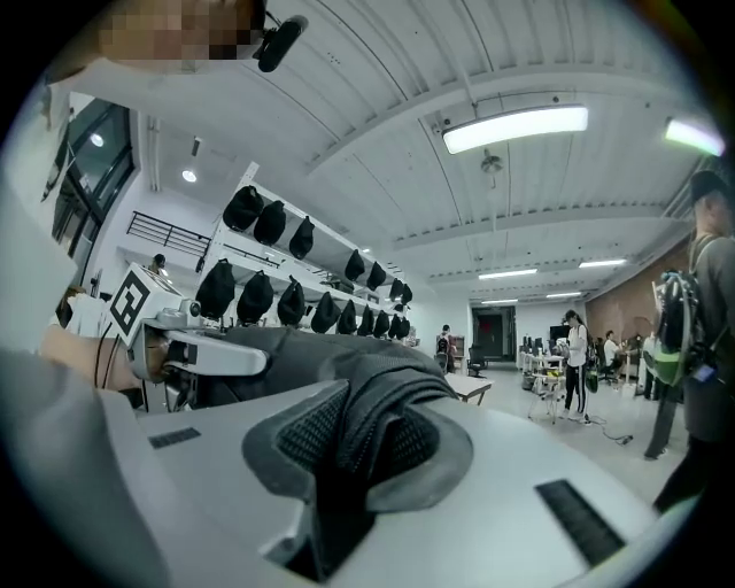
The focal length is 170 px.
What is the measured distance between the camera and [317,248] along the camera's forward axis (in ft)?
4.710

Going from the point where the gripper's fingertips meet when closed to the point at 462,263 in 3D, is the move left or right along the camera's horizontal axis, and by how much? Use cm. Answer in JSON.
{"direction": "right", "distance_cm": 221.0}

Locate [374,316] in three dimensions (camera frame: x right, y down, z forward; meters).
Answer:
(0.078, 0.205, 1.647)

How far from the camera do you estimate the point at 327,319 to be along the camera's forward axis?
1.014m

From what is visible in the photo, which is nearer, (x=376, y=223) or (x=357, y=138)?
(x=357, y=138)

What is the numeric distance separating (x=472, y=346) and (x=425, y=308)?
5.958ft

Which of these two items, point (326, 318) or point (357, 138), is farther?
point (357, 138)

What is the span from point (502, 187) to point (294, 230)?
2345 mm

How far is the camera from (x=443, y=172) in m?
1.590

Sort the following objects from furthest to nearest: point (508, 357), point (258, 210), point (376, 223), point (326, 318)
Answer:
point (508, 357)
point (376, 223)
point (326, 318)
point (258, 210)

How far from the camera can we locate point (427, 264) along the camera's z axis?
3921mm

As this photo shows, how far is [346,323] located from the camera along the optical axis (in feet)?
3.970

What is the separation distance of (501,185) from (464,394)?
234.8 centimetres

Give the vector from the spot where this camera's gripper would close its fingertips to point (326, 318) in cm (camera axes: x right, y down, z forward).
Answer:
(-23.3, 8.9, 90.6)

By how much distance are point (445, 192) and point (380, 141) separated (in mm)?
1008

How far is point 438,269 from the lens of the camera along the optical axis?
4134 mm

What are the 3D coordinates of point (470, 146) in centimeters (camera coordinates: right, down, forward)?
(78.4, -113.0, 94.9)

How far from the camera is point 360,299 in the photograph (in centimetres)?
139.9

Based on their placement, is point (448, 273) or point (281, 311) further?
point (448, 273)

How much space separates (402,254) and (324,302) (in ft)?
9.346

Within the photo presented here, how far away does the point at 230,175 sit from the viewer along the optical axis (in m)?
1.633

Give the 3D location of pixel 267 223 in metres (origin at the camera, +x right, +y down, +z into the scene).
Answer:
(-0.507, -0.365, 0.769)

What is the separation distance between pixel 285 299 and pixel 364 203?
1.956 metres

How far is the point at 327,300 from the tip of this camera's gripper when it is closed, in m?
0.995

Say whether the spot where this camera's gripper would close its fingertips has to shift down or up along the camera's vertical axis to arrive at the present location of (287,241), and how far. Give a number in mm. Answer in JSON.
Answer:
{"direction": "up", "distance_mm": 501}

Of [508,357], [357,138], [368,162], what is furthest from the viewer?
[508,357]

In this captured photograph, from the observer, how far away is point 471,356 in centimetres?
438.7
